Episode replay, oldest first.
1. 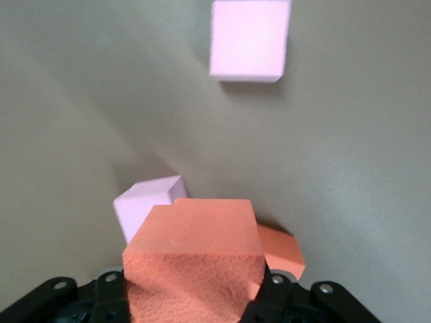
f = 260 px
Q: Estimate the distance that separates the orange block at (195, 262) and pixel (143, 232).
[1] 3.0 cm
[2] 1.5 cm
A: 1
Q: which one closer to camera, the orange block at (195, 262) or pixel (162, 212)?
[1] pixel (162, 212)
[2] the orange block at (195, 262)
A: 2
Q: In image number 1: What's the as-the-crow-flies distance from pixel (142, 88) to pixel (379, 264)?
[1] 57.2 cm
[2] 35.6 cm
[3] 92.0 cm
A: 2
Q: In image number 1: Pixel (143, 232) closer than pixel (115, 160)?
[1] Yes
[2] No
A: 1
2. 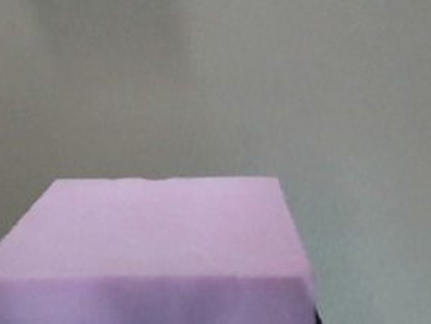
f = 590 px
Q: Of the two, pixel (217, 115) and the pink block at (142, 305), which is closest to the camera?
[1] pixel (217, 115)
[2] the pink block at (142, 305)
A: 2
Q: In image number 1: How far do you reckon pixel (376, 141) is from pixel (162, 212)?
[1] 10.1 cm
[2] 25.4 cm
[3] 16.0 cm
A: 2
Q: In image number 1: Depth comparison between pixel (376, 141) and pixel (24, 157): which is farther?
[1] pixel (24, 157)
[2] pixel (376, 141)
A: 1
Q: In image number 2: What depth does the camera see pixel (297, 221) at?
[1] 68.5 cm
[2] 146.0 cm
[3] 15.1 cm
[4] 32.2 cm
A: 4
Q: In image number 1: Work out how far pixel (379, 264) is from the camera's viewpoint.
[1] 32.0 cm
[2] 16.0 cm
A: 1
